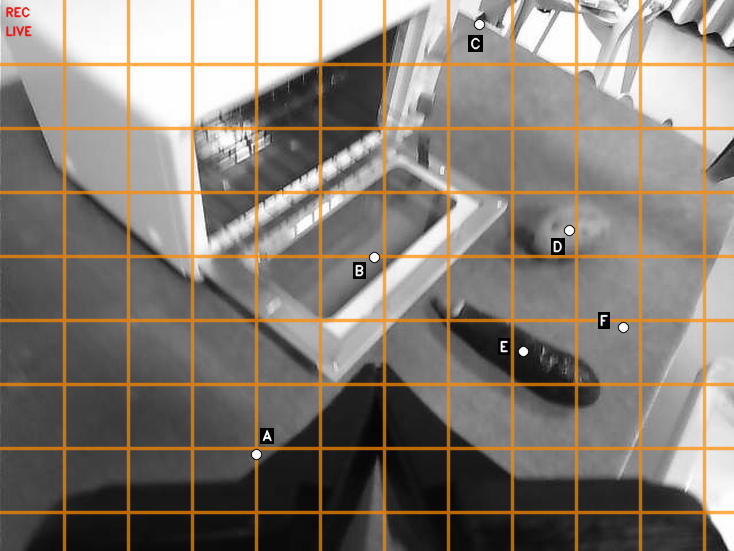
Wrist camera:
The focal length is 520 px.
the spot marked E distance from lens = 48 cm
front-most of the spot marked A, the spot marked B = The spot marked A
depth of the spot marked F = 56 cm
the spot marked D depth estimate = 56 cm
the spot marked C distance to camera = 89 cm
